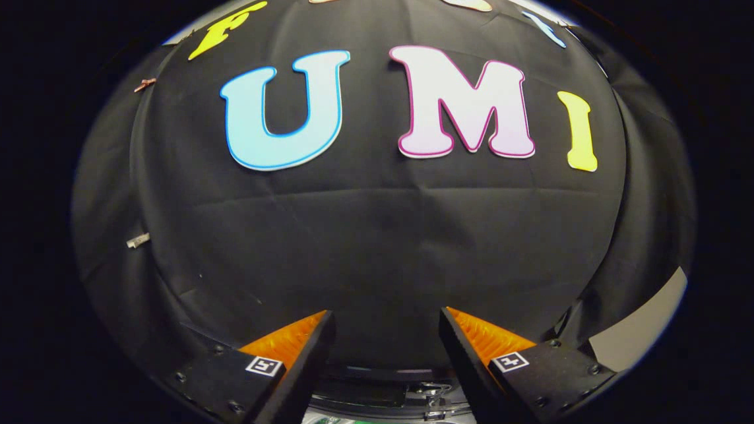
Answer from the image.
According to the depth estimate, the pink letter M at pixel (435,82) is thirty-six centimetres from the camera.
